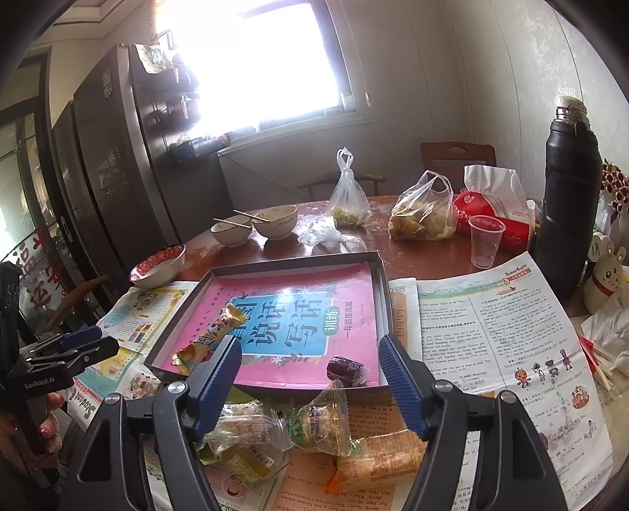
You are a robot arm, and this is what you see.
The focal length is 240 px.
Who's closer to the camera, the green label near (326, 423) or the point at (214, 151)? green label near (326, 423)
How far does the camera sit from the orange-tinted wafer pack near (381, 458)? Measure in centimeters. 14.2
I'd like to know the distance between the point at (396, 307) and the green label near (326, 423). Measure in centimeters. 19.0
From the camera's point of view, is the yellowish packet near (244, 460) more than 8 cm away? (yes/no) yes
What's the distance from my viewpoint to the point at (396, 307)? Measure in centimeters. 30.6
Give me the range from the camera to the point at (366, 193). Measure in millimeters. 1261
